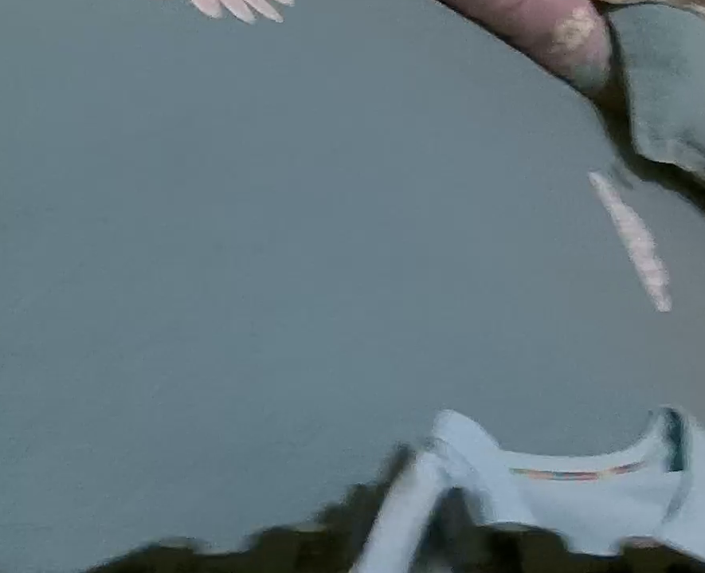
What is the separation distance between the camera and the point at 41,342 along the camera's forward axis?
0.14 m

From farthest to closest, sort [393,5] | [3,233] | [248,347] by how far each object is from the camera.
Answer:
[393,5]
[248,347]
[3,233]

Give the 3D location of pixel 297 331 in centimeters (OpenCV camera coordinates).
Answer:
(-1.8, 1.4, 18.8)

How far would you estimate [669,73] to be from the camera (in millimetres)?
575

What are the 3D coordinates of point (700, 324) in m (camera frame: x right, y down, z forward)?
(0.302, 0.026, 0.451)

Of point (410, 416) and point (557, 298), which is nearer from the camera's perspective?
point (410, 416)

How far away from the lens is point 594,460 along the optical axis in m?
0.24

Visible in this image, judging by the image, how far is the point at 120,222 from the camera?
0.561 ft

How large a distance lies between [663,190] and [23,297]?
26.27 inches

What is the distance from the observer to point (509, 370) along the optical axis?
24.3 cm

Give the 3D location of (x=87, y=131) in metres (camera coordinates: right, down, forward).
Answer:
(-0.090, -0.054, 0.182)

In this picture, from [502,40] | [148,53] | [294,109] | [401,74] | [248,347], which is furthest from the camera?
[502,40]

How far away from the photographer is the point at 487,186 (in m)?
0.33

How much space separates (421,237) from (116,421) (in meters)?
0.16

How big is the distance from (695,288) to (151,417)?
52.0 cm

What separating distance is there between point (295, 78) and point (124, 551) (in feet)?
0.74

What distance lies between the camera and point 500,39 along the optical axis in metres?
0.56

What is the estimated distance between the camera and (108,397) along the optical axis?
13.9 centimetres

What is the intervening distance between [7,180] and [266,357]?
0.320 ft

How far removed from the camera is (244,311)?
18.0cm

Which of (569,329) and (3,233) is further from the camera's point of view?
(569,329)

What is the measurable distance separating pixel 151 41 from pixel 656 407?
32.7cm

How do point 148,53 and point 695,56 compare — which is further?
point 695,56
